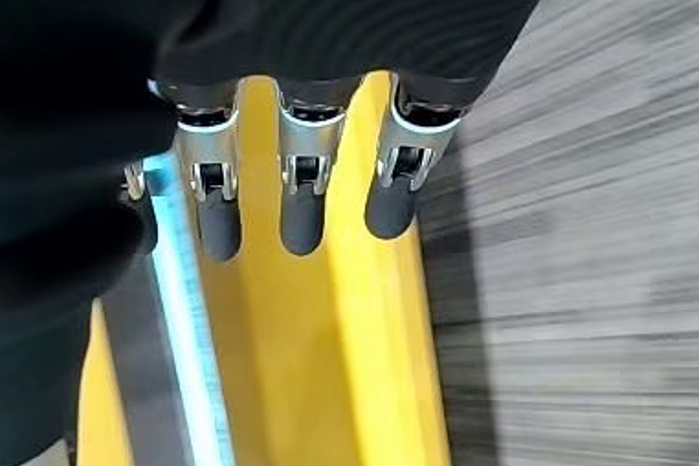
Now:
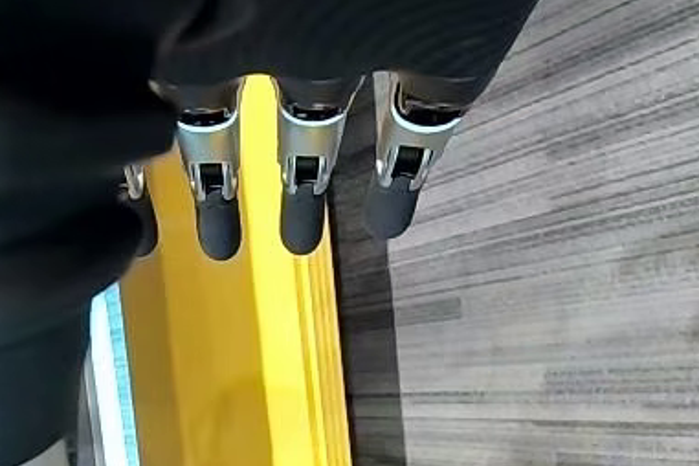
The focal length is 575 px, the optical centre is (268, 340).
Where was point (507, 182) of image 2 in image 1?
[596, 76]
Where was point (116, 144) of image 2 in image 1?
on the gripper
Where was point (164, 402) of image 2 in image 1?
[242, 347]
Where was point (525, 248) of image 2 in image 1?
[620, 148]
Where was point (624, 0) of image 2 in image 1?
out of view
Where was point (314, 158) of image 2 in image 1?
on the gripper
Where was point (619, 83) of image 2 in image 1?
out of view
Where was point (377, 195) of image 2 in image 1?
on the gripper
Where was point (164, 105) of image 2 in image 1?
on the gripper
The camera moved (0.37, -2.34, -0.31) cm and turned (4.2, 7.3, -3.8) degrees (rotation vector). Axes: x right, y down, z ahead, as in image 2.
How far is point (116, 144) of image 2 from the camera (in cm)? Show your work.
In image 1: it moves with the camera, so can't triangulate
Estimated depth ≈ 5.6 cm
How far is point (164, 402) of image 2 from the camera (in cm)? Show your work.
In image 1: (242, 347)
Lens distortion: small
With the camera's turn undone = (242, 347) rotated by (-4.2, -7.3, 3.8) degrees = (166, 385)
Parallax in y = 385 − 402 = -17 px
Pixels from centre = 385 − 340 = 45 px
Depth = (focal length × move down − pixels from centre × move ahead) / parallax = (575 × (-2.34) − 45 × (-0.31)) / (-17) = (-1345.5 − (-13.95)) / (-17) = -1331.55 / (-17) = 78.3 cm
